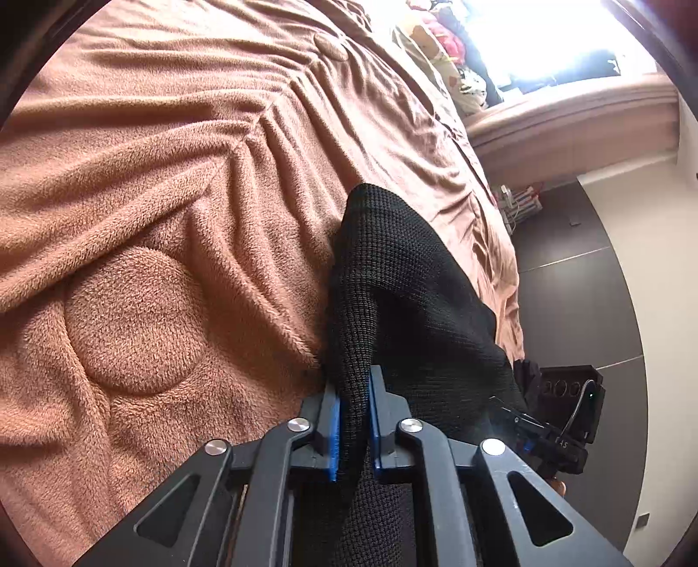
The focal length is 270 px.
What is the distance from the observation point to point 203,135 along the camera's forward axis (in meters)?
0.095

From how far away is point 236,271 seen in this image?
3.83 inches

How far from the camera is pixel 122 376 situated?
5.9cm

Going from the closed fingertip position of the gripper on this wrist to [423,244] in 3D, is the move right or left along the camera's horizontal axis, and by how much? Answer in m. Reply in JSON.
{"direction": "right", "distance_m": 0.044}

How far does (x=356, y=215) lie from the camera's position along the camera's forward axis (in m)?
0.141

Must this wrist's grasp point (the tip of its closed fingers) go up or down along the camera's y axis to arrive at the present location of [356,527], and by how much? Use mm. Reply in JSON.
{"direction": "down", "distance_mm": 53}

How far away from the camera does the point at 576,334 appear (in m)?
1.141

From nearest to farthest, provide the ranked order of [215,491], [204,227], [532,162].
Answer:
1. [215,491]
2. [204,227]
3. [532,162]

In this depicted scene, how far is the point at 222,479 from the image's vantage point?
5.2 centimetres

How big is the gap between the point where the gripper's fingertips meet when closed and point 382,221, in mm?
82

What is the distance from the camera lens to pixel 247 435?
86 mm

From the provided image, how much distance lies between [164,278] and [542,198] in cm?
213.0

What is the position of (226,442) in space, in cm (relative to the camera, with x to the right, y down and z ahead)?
(-3.6, 4.1, 6.6)

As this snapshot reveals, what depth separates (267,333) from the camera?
10.4 centimetres

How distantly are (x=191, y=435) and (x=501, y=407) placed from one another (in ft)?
0.723

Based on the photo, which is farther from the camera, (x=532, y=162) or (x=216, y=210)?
(x=532, y=162)

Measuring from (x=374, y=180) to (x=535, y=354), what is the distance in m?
1.573

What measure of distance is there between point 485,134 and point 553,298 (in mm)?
1050

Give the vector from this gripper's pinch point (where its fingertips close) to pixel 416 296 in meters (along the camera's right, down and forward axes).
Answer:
(0.035, -0.038, 0.003)

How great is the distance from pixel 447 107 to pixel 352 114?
80.0cm

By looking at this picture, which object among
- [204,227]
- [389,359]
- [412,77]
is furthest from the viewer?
[412,77]

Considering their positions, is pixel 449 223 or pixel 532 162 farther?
pixel 532 162

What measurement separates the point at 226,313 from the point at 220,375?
0.076ft

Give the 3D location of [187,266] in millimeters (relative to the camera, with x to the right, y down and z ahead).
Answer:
(-59, -14, 86)

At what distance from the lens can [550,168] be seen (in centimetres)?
123.1

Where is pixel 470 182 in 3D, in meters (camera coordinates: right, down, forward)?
(0.265, -0.263, 0.501)

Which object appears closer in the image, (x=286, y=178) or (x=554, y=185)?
(x=286, y=178)
